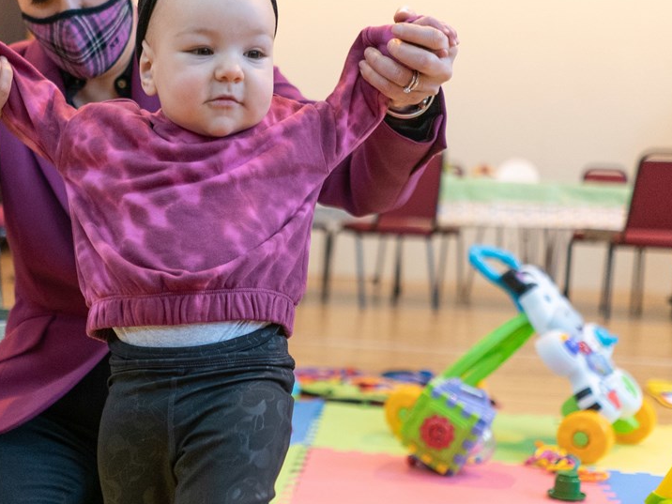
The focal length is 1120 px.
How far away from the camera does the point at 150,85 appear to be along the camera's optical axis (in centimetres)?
116

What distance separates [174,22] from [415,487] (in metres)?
1.42

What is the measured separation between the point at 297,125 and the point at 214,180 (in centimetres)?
12

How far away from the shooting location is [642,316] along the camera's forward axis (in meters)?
6.38

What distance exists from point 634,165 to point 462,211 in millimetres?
2800

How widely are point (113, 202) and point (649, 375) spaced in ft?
10.1

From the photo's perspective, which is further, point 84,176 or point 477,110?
point 477,110

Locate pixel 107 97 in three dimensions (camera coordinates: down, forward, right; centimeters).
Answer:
(-23, 161, -33)

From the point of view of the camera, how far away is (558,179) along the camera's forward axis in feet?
27.7

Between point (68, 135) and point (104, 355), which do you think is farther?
point (104, 355)

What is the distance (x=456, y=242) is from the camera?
838 cm

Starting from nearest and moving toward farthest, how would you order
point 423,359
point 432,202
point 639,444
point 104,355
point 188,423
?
point 188,423, point 104,355, point 639,444, point 423,359, point 432,202

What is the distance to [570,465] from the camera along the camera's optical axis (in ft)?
7.87

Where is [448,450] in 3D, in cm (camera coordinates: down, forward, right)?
(41, 235, 23)

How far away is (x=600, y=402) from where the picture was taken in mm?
2619

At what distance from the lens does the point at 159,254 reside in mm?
1091

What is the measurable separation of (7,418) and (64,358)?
4.5 inches

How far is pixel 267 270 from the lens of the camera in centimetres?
111

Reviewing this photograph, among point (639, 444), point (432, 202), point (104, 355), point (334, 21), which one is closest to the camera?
point (104, 355)

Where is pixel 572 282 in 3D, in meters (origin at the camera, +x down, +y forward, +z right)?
(0.23, 8.51, 1.73)

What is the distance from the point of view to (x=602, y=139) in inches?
331

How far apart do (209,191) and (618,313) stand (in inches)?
226

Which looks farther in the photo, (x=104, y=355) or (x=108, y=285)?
(x=104, y=355)
